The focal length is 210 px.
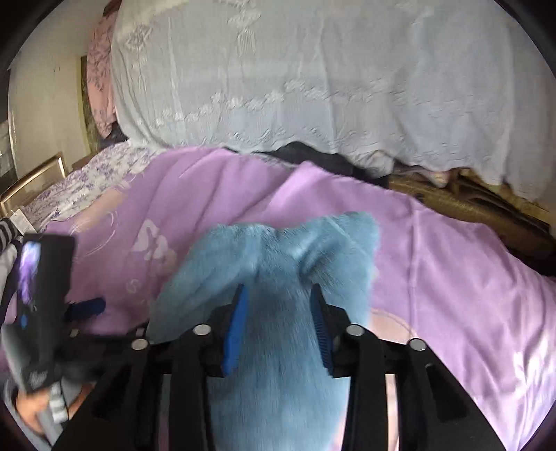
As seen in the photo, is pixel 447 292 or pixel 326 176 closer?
pixel 447 292

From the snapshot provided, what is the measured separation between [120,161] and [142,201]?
0.45m

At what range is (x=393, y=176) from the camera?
18.79 inches

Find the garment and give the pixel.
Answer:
(278, 250)

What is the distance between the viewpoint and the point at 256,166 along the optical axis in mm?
457

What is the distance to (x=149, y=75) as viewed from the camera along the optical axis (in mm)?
502

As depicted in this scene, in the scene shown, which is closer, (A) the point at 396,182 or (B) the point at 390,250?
(B) the point at 390,250

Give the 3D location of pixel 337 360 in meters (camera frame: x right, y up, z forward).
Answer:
(0.020, -0.044, 0.065)

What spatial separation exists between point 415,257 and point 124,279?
38.9 cm

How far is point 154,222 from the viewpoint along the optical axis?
11.99 inches

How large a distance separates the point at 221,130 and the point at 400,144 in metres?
0.51

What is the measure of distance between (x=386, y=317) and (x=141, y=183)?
0.56 m

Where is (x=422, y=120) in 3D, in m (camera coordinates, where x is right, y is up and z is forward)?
(0.320, 0.261, 0.349)

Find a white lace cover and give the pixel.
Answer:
[313, 87]

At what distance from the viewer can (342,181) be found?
0.40m

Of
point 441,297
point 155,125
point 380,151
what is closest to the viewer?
point 441,297

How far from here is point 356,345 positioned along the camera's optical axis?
0.218 feet

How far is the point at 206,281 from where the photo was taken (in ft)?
0.44

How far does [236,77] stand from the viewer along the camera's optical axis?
47.1 centimetres
